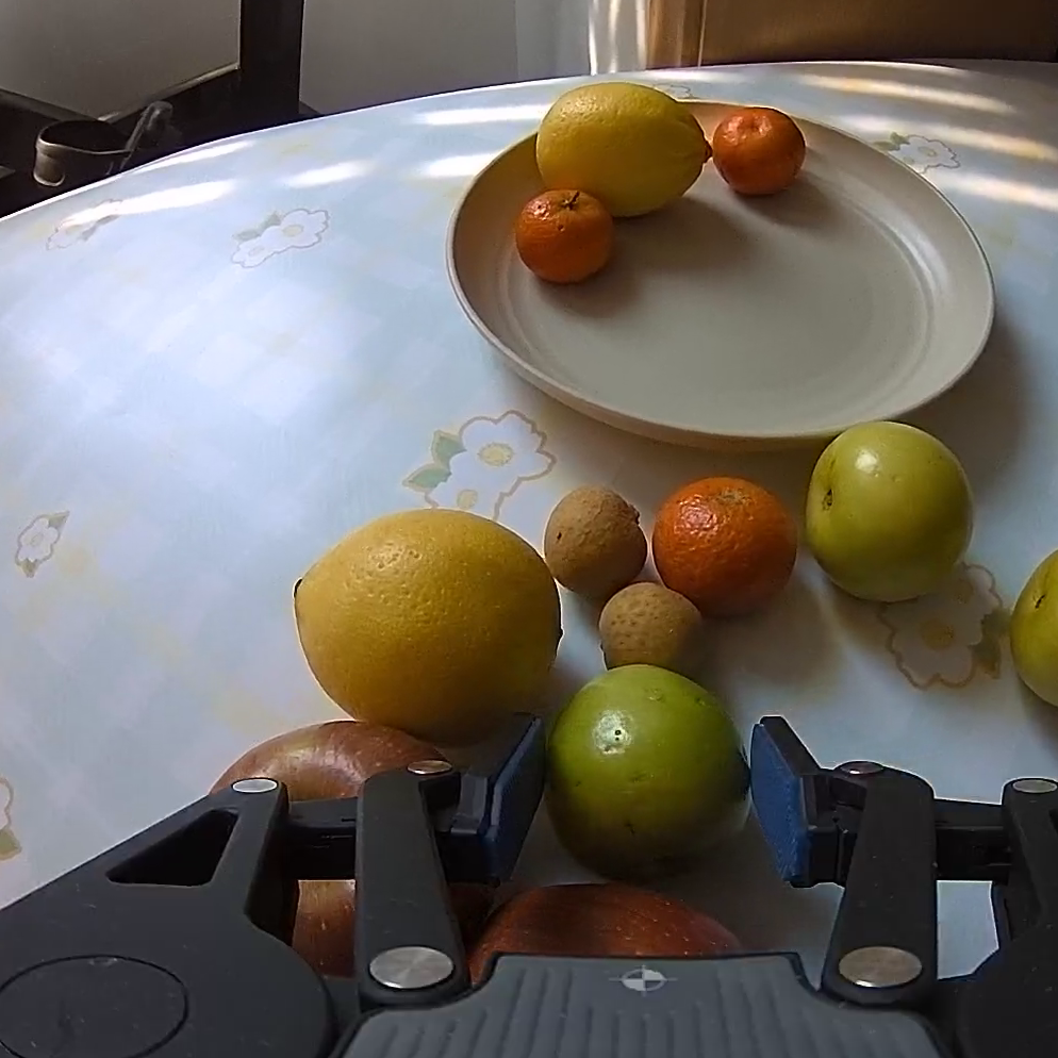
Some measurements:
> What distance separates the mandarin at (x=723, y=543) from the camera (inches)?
7.8 in, roughly.
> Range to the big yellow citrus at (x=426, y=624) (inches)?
The depth is 6.2 in.
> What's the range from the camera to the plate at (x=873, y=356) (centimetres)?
It's roughly 26.7 cm from the lens.
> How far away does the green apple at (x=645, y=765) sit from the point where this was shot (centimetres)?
Roughly 14.0 cm from the viewpoint.
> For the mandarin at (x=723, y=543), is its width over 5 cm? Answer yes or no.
no
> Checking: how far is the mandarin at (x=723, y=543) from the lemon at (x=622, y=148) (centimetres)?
They're about 15.9 cm apart.
